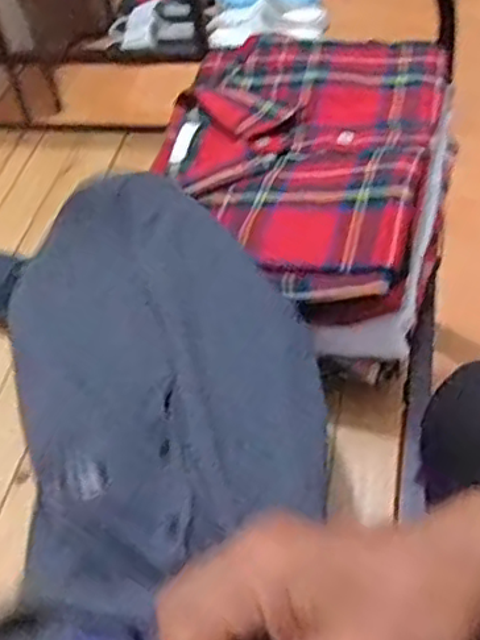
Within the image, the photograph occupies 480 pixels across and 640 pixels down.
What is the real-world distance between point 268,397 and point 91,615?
0.510 ft

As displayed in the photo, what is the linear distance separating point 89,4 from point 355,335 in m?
1.349

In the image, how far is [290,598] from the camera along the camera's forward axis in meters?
0.279

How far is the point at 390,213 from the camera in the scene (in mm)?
531

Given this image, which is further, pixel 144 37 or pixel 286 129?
pixel 144 37

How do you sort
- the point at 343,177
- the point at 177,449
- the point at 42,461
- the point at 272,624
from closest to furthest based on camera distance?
the point at 272,624
the point at 177,449
the point at 42,461
the point at 343,177

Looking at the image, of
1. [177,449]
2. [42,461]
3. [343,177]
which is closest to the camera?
[177,449]

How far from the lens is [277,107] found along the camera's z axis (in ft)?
2.138

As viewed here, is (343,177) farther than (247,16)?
No

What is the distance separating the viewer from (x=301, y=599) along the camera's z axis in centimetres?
27.9

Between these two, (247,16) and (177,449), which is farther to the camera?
(247,16)

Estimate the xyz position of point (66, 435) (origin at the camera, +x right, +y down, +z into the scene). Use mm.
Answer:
(-119, 78, 512)

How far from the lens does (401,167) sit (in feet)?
1.813

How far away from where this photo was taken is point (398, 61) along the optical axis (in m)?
0.662

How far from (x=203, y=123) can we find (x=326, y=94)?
11.6 centimetres

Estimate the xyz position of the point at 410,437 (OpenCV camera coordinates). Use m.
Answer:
(0.126, 0.086, 0.561)

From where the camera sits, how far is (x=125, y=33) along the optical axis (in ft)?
5.507

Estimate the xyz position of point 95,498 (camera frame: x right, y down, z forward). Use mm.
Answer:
(-90, 110, 469)

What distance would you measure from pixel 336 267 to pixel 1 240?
42.0cm

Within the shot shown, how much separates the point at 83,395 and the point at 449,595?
303 millimetres

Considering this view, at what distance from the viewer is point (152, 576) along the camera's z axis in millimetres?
404

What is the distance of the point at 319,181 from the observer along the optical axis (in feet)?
1.907

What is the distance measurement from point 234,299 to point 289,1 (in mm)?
1329
